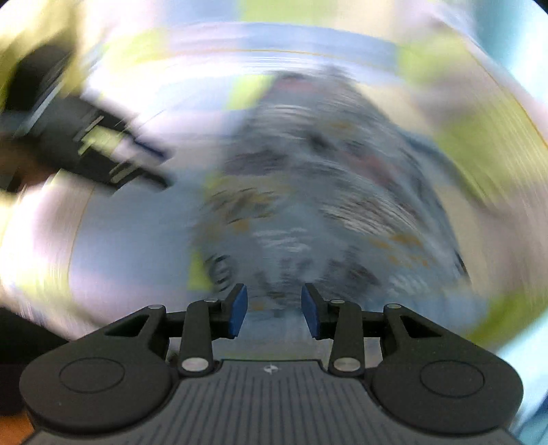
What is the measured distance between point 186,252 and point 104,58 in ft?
1.779

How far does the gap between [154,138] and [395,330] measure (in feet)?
1.219

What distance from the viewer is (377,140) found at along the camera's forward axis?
0.289 m

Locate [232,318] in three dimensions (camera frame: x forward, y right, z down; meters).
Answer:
(0.088, -0.014, 0.032)

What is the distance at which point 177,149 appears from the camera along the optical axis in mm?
315

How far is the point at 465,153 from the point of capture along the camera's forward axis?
0.301 meters

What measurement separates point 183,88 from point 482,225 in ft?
1.756

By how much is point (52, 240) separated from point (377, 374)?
0.372 m

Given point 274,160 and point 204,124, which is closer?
point 274,160

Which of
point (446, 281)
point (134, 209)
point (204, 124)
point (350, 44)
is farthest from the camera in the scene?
point (350, 44)

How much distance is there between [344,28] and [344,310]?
0.561 meters

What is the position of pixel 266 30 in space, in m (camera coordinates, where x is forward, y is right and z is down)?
(0.405, -0.010, -0.405)

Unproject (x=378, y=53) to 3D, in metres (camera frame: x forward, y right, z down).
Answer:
(0.422, 0.232, -0.381)

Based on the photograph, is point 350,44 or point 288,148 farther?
point 350,44

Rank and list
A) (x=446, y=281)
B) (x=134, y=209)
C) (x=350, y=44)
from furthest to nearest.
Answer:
(x=350, y=44), (x=134, y=209), (x=446, y=281)

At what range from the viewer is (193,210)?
0.853ft

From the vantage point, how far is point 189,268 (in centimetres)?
22.6

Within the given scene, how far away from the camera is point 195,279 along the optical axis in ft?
0.722

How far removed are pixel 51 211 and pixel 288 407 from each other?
40.6 centimetres

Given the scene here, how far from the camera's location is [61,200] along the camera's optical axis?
28.4cm

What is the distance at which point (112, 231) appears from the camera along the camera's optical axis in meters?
0.251

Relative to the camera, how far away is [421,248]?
0.752ft

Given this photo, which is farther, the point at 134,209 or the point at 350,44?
the point at 350,44
